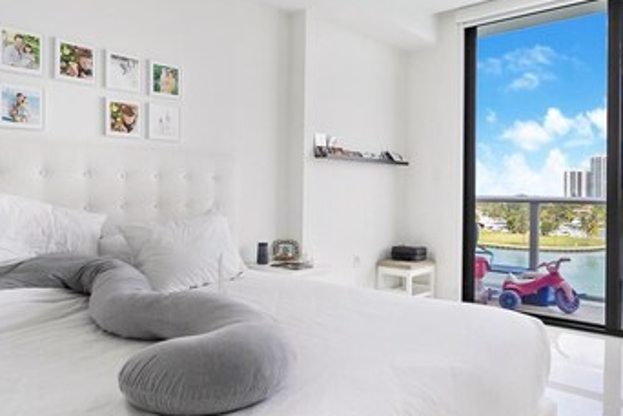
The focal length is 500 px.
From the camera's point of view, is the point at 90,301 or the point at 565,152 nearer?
the point at 90,301

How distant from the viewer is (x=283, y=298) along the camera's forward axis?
213cm

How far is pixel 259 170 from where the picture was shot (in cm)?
358

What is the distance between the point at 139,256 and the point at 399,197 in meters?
2.95

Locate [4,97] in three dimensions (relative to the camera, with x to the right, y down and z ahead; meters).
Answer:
(-1.42, -0.52, 2.35)

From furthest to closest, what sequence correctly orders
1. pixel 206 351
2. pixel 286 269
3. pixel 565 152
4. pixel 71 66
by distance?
pixel 565 152 > pixel 286 269 > pixel 71 66 > pixel 206 351

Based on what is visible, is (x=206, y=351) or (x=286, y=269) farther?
(x=286, y=269)

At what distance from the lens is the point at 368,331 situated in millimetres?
1663

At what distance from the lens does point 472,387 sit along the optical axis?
53.0 inches

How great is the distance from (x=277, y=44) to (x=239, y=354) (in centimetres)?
302

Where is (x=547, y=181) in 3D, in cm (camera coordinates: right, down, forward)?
(209, -24, 429)

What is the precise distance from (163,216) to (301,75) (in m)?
1.49

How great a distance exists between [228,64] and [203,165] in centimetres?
74

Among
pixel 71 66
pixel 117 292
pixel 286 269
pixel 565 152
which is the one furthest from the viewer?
pixel 565 152

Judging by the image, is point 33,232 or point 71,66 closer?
point 33,232

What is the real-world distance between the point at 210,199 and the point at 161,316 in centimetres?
177

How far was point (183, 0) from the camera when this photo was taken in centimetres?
306

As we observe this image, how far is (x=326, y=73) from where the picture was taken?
383 cm

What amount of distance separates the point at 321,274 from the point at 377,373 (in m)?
2.22

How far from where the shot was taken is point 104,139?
274 centimetres

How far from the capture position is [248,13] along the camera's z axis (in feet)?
11.3

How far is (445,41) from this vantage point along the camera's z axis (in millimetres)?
4371

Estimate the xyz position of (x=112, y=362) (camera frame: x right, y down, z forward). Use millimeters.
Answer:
(-527, 407, 1359)
